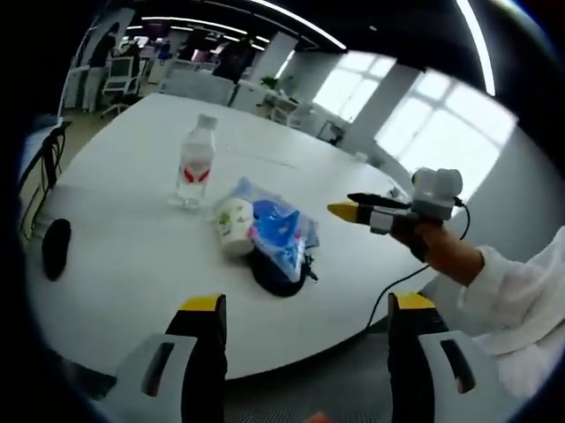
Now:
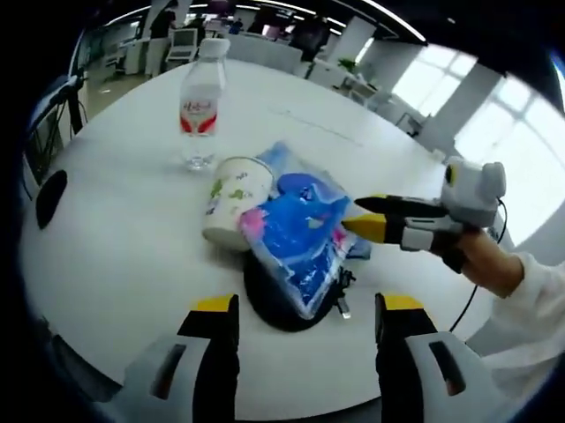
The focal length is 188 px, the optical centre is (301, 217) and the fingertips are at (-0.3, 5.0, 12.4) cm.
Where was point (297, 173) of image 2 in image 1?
[260, 200]
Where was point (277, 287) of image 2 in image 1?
[274, 267]
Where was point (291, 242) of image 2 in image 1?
[276, 241]
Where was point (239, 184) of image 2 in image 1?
[240, 213]
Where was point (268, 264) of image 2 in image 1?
[270, 253]
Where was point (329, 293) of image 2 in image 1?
[302, 270]
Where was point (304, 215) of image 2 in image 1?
[275, 226]
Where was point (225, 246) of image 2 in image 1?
[235, 253]
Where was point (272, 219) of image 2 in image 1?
[261, 231]
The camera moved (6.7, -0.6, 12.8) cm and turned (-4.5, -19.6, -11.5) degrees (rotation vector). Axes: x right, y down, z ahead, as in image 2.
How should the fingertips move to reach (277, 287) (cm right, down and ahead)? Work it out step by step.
Match in image 1: (274, 267)
Lens distortion: small
Corrected for the turn = (274, 267) rotated by (4.5, 19.6, 11.5) degrees = (331, 252)
Shift in x = 331 − 277 = 54 px
Pixels from centre = 331 − 301 = 30 px
Depth = (focal length × move right − pixels from centre × move ahead) / shift = (188 × 6.7 − 30 × 12.8) / 54 = (1259.6 − 384) / 54 = 875.6 / 54 = 16.2 cm
Right of the camera ≈ -2.2 cm
Down from the camera ≈ 6.4 cm
Offset = (right, down, depth) − fingertips = (-2.2, 6.4, 16.2) − (-0.3, 5.0, 12.4) = (-1.9, 1.4, 3.8) cm
Is that point where the fingertips would close? no
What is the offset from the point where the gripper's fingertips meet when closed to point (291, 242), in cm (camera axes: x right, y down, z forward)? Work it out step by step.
Match in image 1: (276, 241)
Lens distortion: small
Corrected for the turn = (276, 241) rotated by (4.5, 19.6, 11.5) degrees = (338, 227)
Shift in x = 338 − 291 = 47 px
Pixels from centre = 338 − 301 = 37 px
Depth = (focal length × move right − pixels from centre × move ahead) / shift = (188 × 6.7 − 37 × 12.8) / 47 = (1259.6 − 473.6) / 47 = 786 / 47 = 16.7 cm
Right of the camera = (x − centre x) × depth / focal length = (291 − 301) × 16.7 / 188 = -0.9 cm
Down from the camera = (y − centre y) × depth / focal length = (242 − 217) × 16.7 / 188 = 2.2 cm
Offset = (right, down, depth) − fingertips = (-0.9, 2.2, 16.7) − (-0.3, 5.0, 12.4) = (-0.6, -2.8, 4.3) cm
Is that point where the fingertips would close? no
